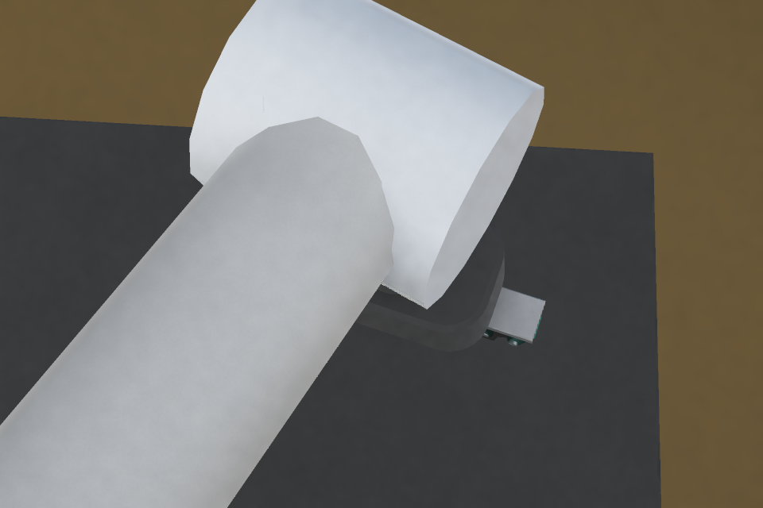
In this photo, of the spot at [419, 352] and the spot at [505, 316], the one closer to the camera is the spot at [505, 316].
Between the spot at [737, 198] and the spot at [210, 313], the one that comes first in depth is the spot at [210, 313].
The depth of the spot at [526, 290] is 0.755 metres.
The camera sees the spot at [538, 476] at a depth of 0.712 metres.
Straight-line distance, the spot at [526, 290] to the spot at [210, 313]: 0.426 metres.
